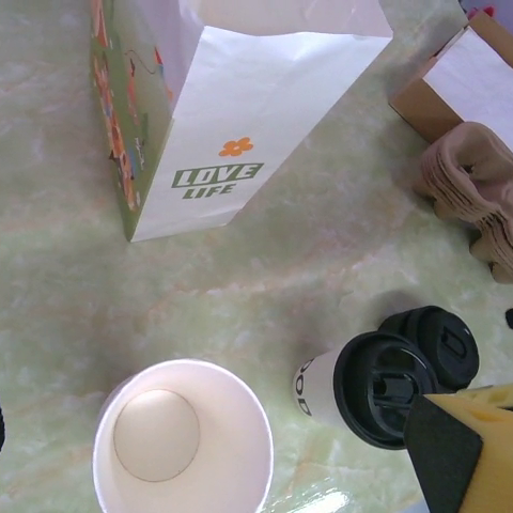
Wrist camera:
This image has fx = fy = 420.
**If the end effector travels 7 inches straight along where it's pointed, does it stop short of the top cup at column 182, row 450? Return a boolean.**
false

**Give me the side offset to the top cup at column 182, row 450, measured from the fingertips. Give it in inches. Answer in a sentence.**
For the fingers to line up with the top cup at column 182, row 450, the hand should shift 0.6 inches left.

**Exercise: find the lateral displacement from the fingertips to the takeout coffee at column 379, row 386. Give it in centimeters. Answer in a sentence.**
The arm's lateral step to align the jaws with the takeout coffee at column 379, row 386 is 13.2 centimeters right.

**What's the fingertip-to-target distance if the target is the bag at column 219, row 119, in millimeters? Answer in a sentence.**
Measured from the fingertips, the bag at column 219, row 119 is 198 millimeters away.

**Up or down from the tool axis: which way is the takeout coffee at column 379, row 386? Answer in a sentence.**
For pointing at the takeout coffee at column 379, row 386, the required vertical shift in the tool frame is down.

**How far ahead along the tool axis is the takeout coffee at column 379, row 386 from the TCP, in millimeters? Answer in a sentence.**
The axial distance from the jaws to the takeout coffee at column 379, row 386 is 159 millimeters.

